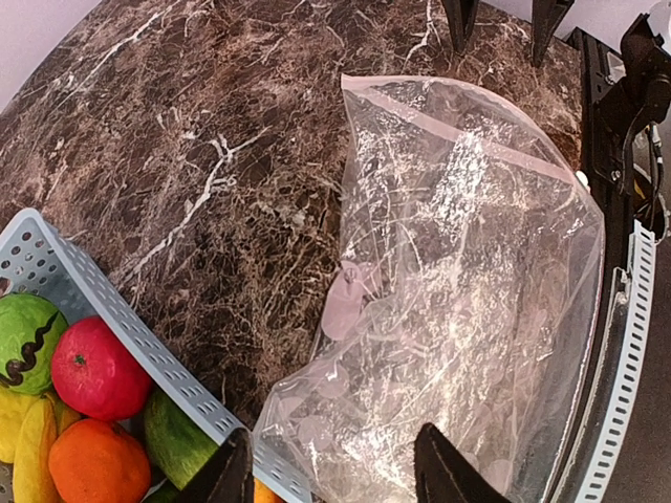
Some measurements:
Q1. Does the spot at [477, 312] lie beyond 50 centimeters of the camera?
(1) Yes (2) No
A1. 2

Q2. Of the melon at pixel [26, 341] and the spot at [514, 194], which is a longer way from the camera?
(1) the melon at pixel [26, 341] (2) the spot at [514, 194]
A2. 2

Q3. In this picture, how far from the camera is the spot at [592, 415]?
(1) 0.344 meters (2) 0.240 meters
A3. 2

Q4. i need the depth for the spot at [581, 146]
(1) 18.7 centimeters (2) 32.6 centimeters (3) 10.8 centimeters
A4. 2

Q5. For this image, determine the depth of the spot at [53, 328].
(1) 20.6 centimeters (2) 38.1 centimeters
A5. 1

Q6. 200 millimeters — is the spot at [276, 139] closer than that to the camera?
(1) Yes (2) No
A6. 2

